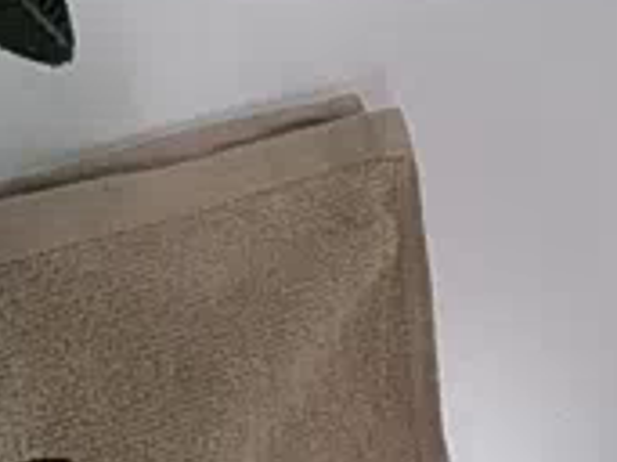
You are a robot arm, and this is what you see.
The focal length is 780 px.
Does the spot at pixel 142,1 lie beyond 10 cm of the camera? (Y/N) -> Y
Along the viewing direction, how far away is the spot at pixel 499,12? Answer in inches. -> The depth is 13.3 in.
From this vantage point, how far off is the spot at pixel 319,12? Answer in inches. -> Roughly 11.7 in.
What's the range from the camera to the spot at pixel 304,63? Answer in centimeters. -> Estimated at 29.5 cm.
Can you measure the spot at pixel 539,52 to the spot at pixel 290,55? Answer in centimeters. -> Best guess: 12.6 cm.
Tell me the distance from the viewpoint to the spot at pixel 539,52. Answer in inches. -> The depth is 13.7 in.
